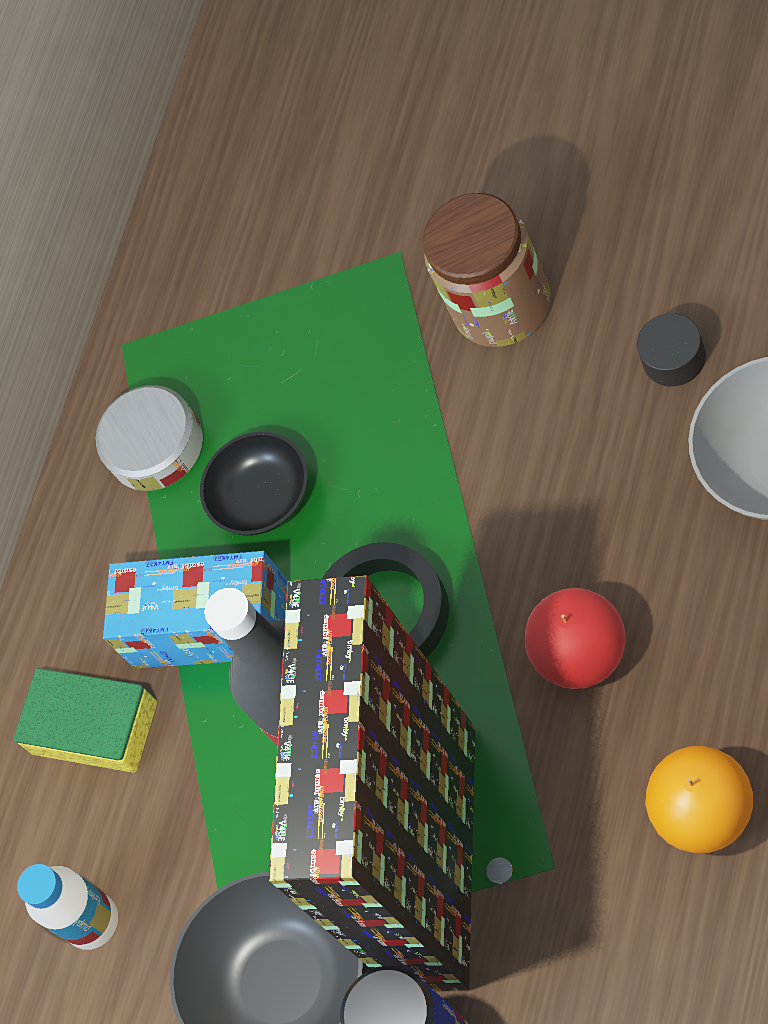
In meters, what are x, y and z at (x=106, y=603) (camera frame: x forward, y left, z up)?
(1.807, 0.217, -0.072)

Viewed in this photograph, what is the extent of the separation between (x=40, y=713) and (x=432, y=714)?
1.184 ft

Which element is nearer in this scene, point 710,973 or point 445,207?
point 710,973

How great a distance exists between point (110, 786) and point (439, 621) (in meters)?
0.293

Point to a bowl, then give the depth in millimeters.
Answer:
[258,961], 1719 millimeters

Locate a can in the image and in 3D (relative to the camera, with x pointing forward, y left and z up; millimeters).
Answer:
[149,438], at (1900, 193, 61)

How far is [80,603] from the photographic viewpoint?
1.896m

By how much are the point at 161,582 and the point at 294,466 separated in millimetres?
158

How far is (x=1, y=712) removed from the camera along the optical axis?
1873mm

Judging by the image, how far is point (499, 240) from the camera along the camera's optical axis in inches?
70.61

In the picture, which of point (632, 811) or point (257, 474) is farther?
point (257, 474)

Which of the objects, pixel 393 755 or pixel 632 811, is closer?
pixel 393 755

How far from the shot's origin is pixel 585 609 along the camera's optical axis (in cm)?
169.8

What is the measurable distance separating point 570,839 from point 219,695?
0.311 meters

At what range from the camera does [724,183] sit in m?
1.895

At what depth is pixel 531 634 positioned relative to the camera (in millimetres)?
1710

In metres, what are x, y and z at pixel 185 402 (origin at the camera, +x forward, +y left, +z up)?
(1.910, 0.164, 0.091)

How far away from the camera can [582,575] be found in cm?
178.4

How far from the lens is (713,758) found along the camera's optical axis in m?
1.629
